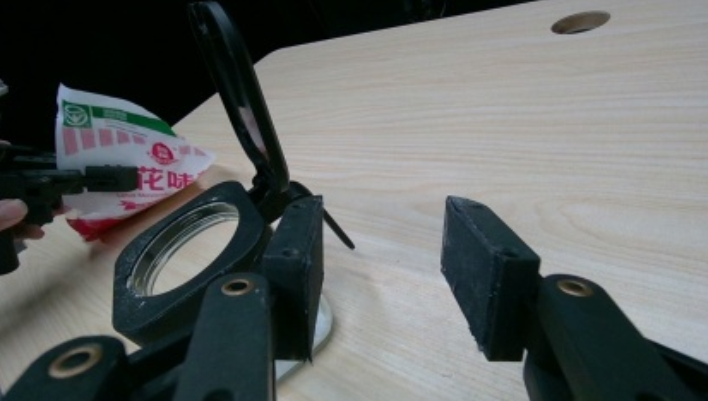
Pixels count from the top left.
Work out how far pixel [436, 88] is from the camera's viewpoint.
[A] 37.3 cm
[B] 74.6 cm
A
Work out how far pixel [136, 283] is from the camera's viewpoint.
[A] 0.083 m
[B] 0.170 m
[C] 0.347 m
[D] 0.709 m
B
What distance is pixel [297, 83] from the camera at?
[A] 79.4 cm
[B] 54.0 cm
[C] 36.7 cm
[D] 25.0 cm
B
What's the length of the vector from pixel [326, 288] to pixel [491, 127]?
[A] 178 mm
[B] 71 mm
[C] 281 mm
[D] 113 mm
A
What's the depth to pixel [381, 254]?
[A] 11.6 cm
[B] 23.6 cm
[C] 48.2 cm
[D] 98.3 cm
B
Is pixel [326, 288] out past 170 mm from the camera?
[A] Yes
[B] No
A
